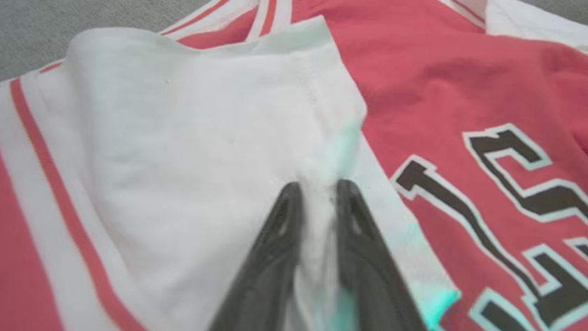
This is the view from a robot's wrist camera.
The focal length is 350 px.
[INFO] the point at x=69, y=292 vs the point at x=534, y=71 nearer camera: point at x=69, y=292
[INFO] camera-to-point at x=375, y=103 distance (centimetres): 12.4
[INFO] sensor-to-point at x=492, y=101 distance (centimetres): 12.2
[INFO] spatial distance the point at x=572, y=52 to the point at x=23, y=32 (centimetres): 25.0
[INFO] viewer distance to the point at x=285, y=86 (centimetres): 12.6
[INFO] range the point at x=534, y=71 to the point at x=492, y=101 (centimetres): 2.0
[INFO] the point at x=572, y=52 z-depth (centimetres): 13.3
